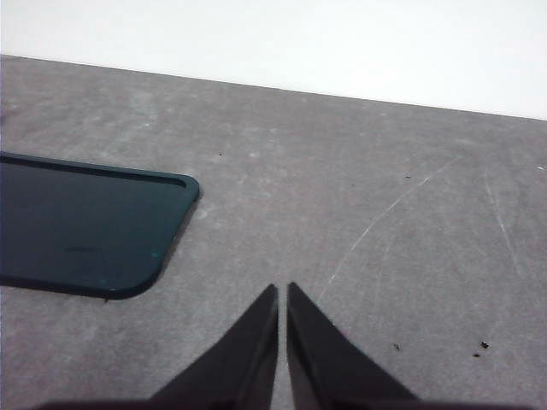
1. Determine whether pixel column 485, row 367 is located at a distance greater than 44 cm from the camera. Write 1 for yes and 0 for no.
0
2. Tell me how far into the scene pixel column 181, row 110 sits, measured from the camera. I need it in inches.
22.3 in
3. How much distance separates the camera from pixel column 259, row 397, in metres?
0.087 m
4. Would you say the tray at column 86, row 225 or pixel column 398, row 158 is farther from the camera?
Pixel column 398, row 158
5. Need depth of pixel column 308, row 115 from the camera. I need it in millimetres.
604 mm
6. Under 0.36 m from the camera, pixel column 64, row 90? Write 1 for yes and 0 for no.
0
